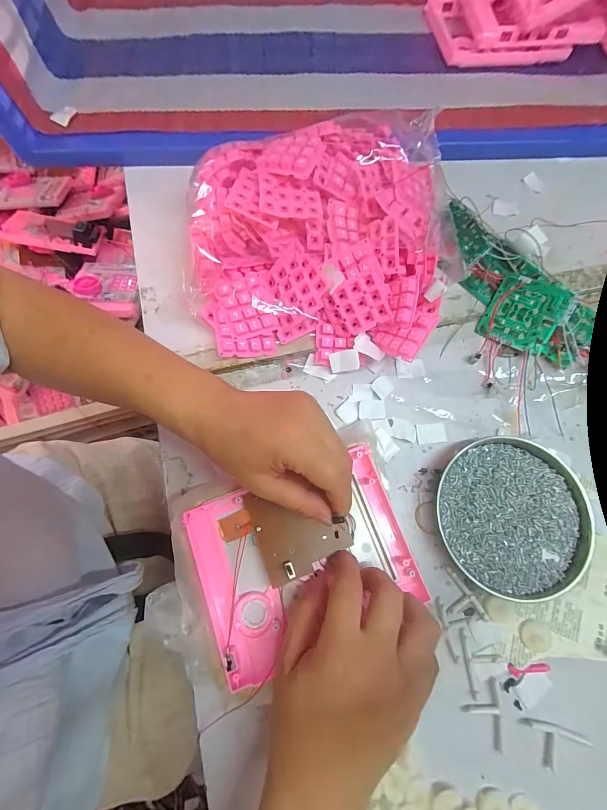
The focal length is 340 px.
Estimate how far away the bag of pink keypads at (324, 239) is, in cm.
34.5
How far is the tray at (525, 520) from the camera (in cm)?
31.4
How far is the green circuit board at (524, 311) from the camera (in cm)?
36.4
